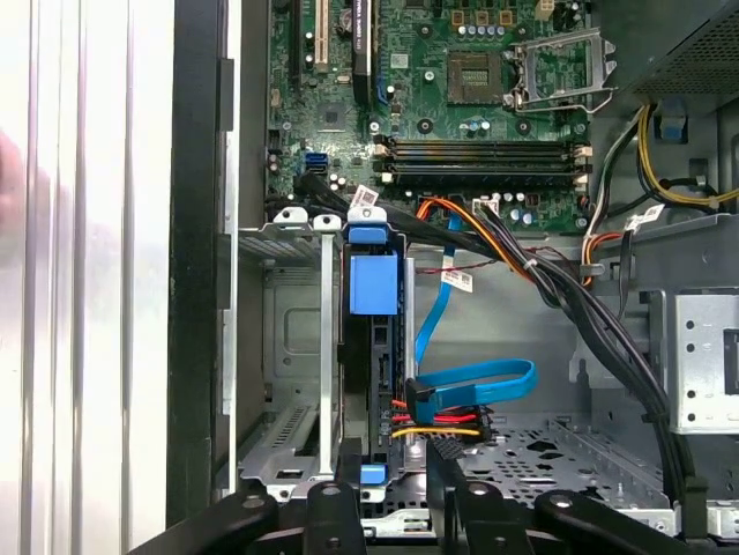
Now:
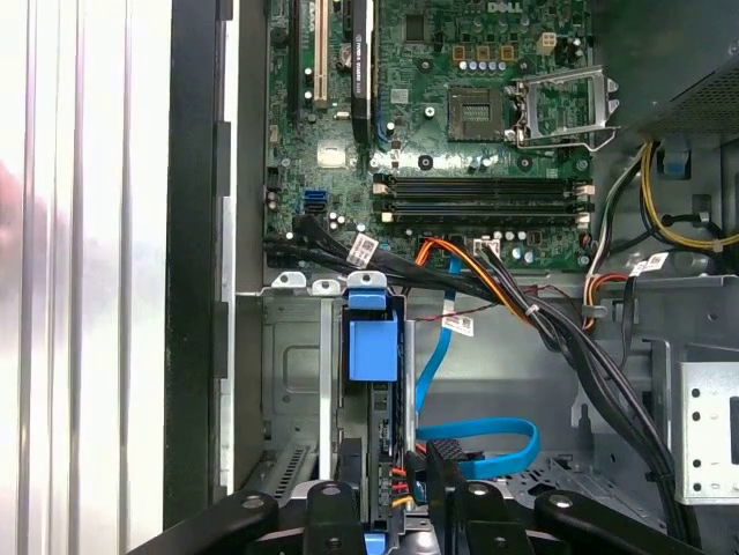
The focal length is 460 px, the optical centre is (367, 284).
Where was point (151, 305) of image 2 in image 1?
[154, 269]
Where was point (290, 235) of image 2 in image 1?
[291, 196]
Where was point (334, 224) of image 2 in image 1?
[334, 186]
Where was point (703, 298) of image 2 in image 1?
[698, 242]
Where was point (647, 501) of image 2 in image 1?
[644, 453]
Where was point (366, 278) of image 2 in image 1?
[367, 212]
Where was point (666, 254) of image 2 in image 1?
[662, 206]
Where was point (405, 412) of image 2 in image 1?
[405, 347]
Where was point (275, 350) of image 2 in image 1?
[276, 313]
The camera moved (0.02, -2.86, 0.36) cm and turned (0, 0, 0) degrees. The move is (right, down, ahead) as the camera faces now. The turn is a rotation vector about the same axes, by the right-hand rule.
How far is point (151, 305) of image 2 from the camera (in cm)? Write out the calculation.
Same point in image 1: (154, 269)
Lens distortion: small
Without the rotation = (154, 269) rotated by (0, 0, 0) degrees = (154, 269)
Disparity in y = 269 - 305 = -36 px
Pixels from centre = 269 - 284 = -15 px
Depth = (focal length * move down - pixels from centre * move ahead) / disparity = (460 * (-2.86) - (-15) * 0.36) / (-36) = (-1315.6 - (-5.4)) / (-36) = -1310.2 / (-36) = 36.4 cm
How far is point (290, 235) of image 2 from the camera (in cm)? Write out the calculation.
Same point in image 1: (291, 196)
Lens distortion: small
Without the rotation = (291, 196) rotated by (0, 0, 0) degrees = (291, 196)
Disparity in y = 196 - 235 = -39 px
Pixels from centre = 196 - 284 = -88 px
Depth = (focal length * move down - pixels from centre * move ahead) / disparity = (460 * (-2.86) - (-88) * 0.36) / (-39) = (-1315.6 - (-31.68)) / (-39) = -1283.92 / (-39) = 32.9 cm
